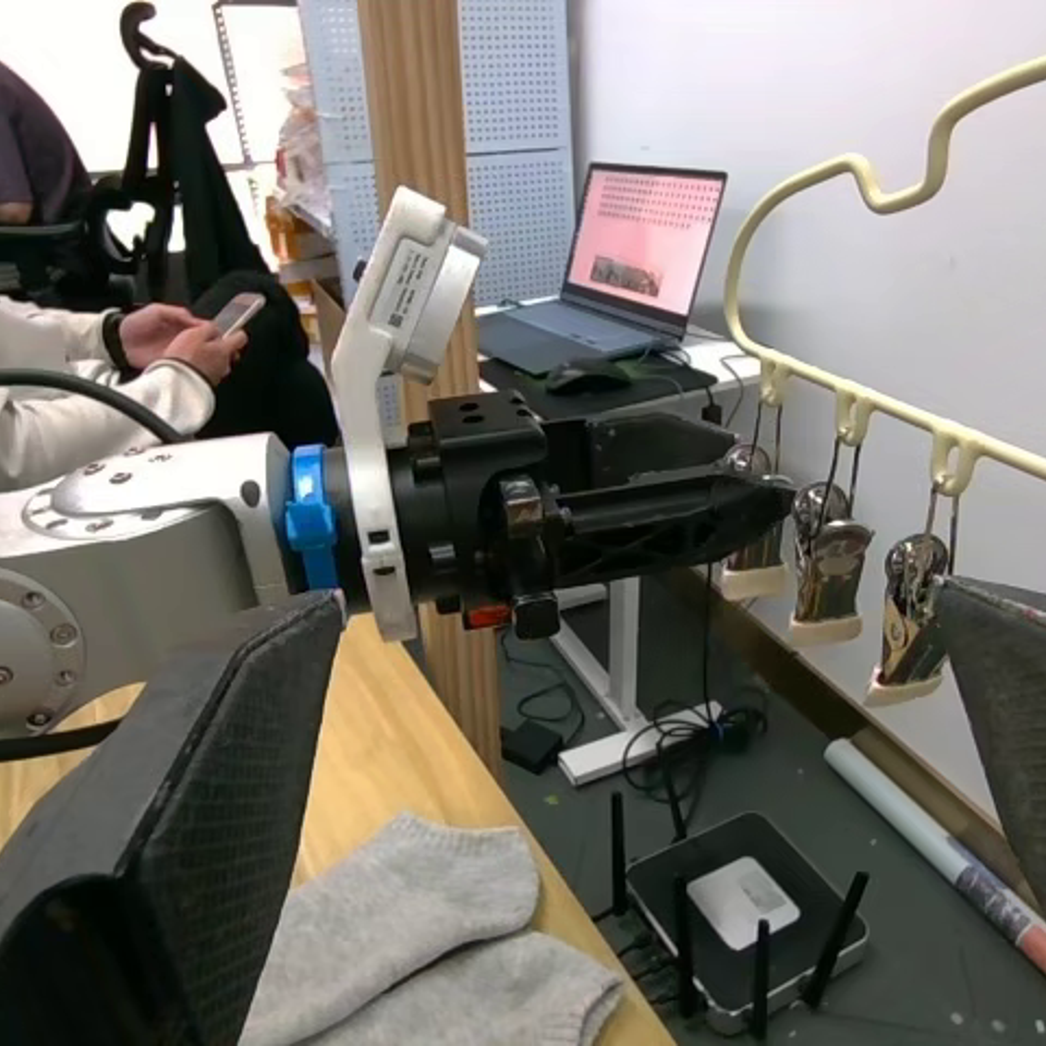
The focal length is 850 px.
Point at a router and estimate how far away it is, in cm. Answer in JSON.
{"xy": [739, 905], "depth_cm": 101.4}
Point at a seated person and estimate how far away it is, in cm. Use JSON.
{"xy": [1, 327], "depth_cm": 81.3}
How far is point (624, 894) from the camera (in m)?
1.031
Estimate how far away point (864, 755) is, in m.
1.305
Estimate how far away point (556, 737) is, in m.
1.288
